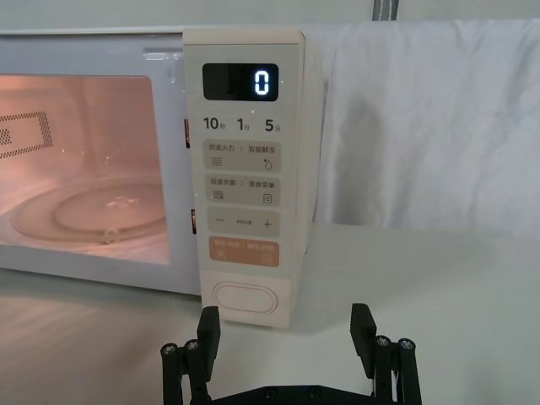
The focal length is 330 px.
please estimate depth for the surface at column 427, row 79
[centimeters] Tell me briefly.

The range from the camera to the surface at column 427, row 79 is 50.8 cm.

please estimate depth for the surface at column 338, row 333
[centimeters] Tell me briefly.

The range from the camera to the surface at column 338, row 333 is 31.1 cm.

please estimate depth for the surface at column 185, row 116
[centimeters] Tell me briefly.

The range from the camera to the surface at column 185, row 116 is 24.0 cm.

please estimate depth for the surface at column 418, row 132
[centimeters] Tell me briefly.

The range from the camera to the surface at column 418, row 132 is 53.8 cm.

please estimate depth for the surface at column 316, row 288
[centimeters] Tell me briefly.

The range from the camera to the surface at column 316, row 288 is 37.5 cm.

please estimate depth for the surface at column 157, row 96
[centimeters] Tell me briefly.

The range from the camera to the surface at column 157, row 96 is 23.8 cm.

